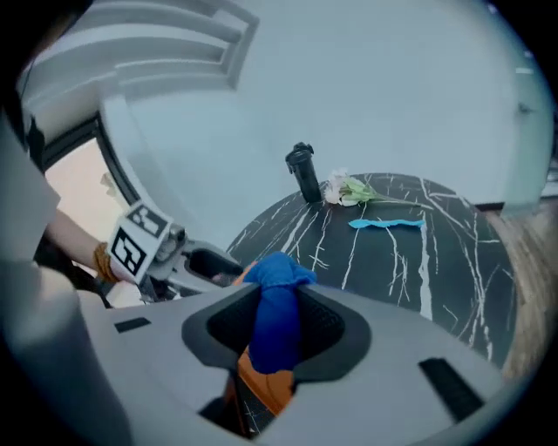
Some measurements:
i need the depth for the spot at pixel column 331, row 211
Roughly 403 millimetres from the viewpoint.
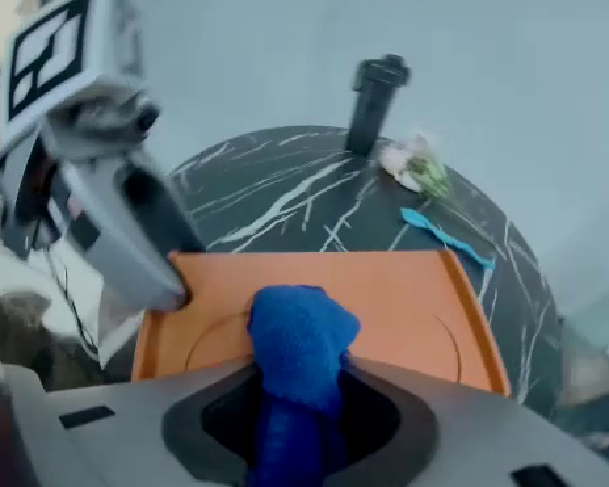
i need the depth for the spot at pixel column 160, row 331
Roughly 107 millimetres from the viewpoint.
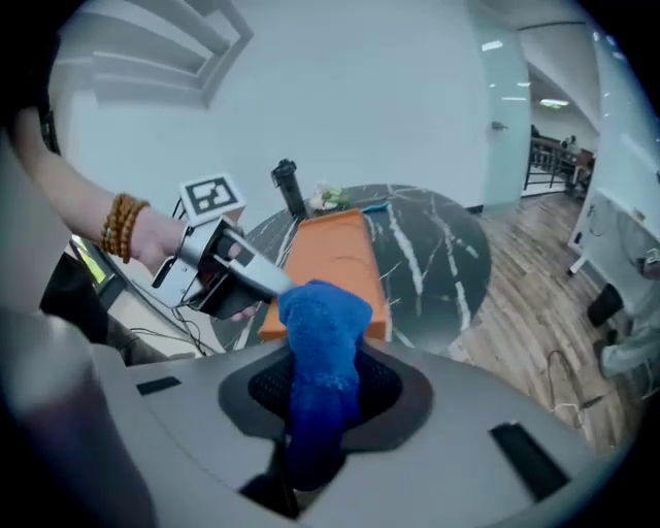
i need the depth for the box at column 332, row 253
Roughly 234 millimetres from the viewpoint.
